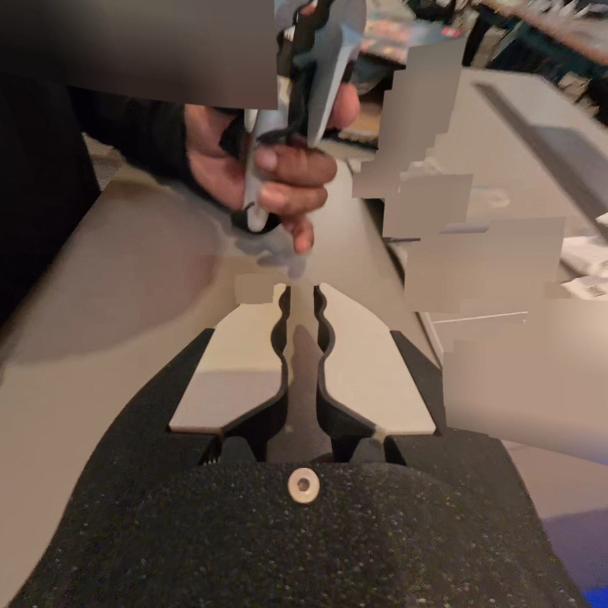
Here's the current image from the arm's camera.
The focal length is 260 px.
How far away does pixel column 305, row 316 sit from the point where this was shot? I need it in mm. 215
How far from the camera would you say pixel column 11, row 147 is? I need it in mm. 181
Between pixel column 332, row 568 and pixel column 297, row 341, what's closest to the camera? pixel column 332, row 568
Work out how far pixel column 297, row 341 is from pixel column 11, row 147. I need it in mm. 242
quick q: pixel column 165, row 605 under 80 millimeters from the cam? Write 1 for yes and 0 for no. 1
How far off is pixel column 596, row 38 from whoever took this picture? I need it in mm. 1642
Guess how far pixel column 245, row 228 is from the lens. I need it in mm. 239
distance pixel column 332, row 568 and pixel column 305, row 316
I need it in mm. 178
